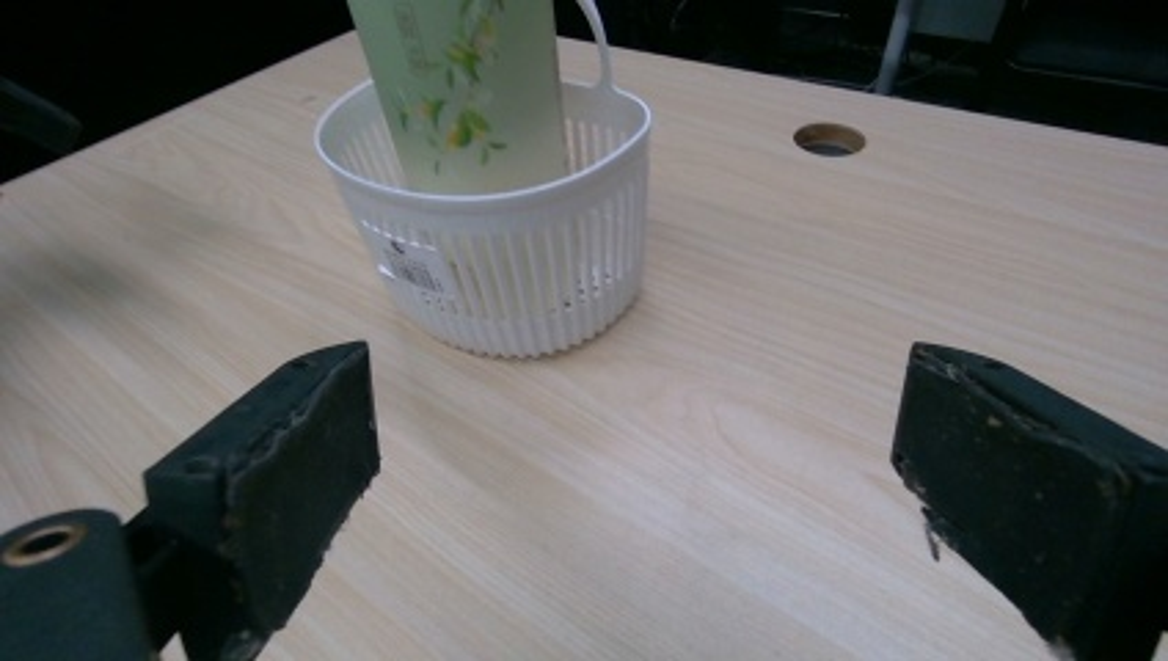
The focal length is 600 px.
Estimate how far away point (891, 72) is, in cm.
152.2
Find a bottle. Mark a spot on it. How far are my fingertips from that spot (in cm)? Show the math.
Where the fingertips would meet: at (630, 365), depth ≈ 11.2 cm
Bottle: at (461, 84), depth ≈ 22.4 cm
Forward = object depth - fingertip depth = 22.4 - 11.2 = 11.2 cm
Right of the fingertips ≈ -5.4 cm
Down from the fingertips ≈ -9.9 cm
Distance = √(forward² + right² + down²) = √(11.2² + (-5.4)² + (-9.9)²) = 15.9 cm
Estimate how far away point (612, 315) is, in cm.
31.0
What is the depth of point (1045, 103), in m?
1.09
